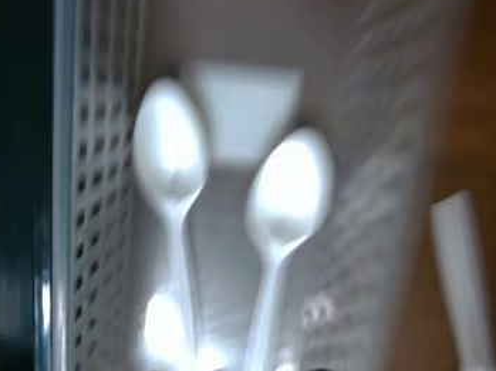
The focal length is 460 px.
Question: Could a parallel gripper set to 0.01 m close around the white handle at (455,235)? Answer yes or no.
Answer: no

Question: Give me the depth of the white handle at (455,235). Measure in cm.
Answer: Estimated at 25.5 cm.

